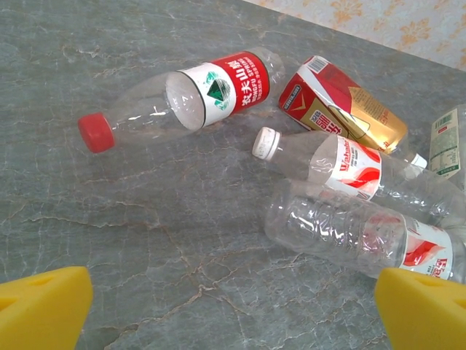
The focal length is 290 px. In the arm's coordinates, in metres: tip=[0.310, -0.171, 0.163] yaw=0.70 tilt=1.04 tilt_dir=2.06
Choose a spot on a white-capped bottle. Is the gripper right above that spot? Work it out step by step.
White-capped bottle: at (319, 157)
Where the gripper would land: (170, 321)
Offset right in the picture ≈ 0.117 m
Offset up in the picture ≈ 0.138 m
Picture right, in the arm's axes = (cos(yaw), sin(yaw)) = (cos(0.70), sin(0.70)) = (0.765, 0.644)
Picture up, in the arm's axes = (-sin(yaw), cos(yaw)) = (-0.644, 0.765)
Move = offset right × picture right + offset up × picture up = 0.117 × (0.765, 0.644) + 0.138 × (-0.644, 0.765) = (0.001, 0.181) m
Target = tip + move = (0.310, -0.171) + (0.001, 0.181) = (0.311, 0.010) m
Length of the move = √(0.001² + 0.181²) = 0.181 m
Lined up (within 0.02 m)? 0.181 ≥ 0.02, so no
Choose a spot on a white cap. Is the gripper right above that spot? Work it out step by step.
White cap: at (267, 138)
Where the gripper would land: (170, 321)
Offset right in the picture ≈ 0.071 m
Offset up in the picture ≈ 0.157 m
Picture right, in the arm's axes = (cos(yaw), sin(yaw)) = (cos(0.70), sin(0.70)) = (0.765, 0.644)
Picture up, in the arm's axes = (-sin(yaw), cos(yaw)) = (-0.644, 0.765)
Move = offset right × picture right + offset up × picture up = 0.071 × (0.765, 0.644) + 0.157 × (-0.644, 0.765) = (-0.047, 0.166) m
Target = tip + move = (0.310, -0.171) + (-0.047, 0.166) = (0.263, -0.005) m
Length of the move = √((-0.047)² + 0.166²) = 0.173 m
Lined up (within 0.02 m)? 0.173 ≥ 0.02, so no
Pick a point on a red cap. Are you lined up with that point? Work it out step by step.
Red cap: at (95, 127)
Where the gripper would land: (170, 321)
Offset right in the picture ≈ -0.080 m
Offset up in the picture ≈ 0.134 m
Picture right, in the arm's axes = (cos(yaw), sin(yaw)) = (cos(0.70), sin(0.70)) = (0.765, 0.644)
Picture up, in the arm's axes = (-sin(yaw), cos(yaw)) = (-0.644, 0.765)
Move = offset right × picture right + offset up × picture up = -0.080 × (0.765, 0.644) + 0.134 × (-0.644, 0.765) = (-0.147, 0.051) m
Target = tip + move = (0.310, -0.171) + (-0.147, 0.051) = (0.163, -0.120) m
Length of the move = √((-0.147)² + 0.051²) = 0.156 m
Lined up (within 0.02 m)? 0.156 ≥ 0.02, so no
